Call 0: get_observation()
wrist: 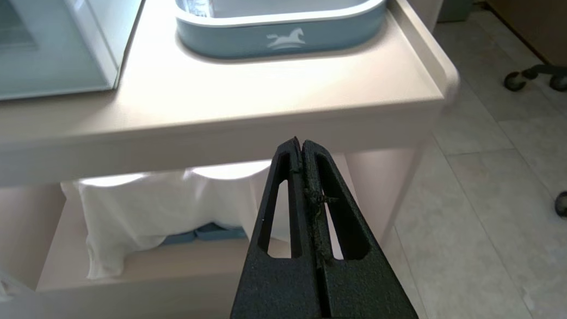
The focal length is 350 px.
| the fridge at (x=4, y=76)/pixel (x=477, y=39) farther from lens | Pixel (x=477, y=39). |
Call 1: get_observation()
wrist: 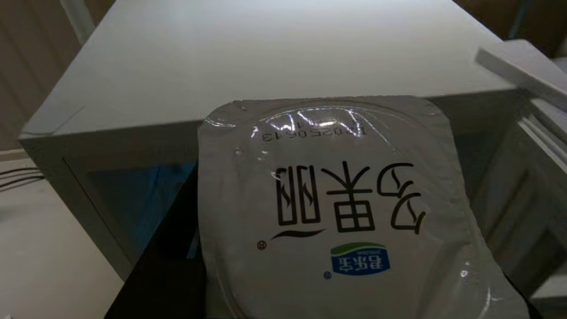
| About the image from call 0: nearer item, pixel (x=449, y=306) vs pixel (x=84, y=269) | Pixel (x=84, y=269). |
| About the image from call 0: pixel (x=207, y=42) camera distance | 52 centimeters. |
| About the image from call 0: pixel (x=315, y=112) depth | 46 centimeters. |
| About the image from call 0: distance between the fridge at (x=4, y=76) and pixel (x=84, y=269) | 56 centimeters. |
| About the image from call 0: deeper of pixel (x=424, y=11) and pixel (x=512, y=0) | Pixel (x=512, y=0). |
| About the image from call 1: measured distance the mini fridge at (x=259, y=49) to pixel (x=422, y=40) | 14 centimeters. |
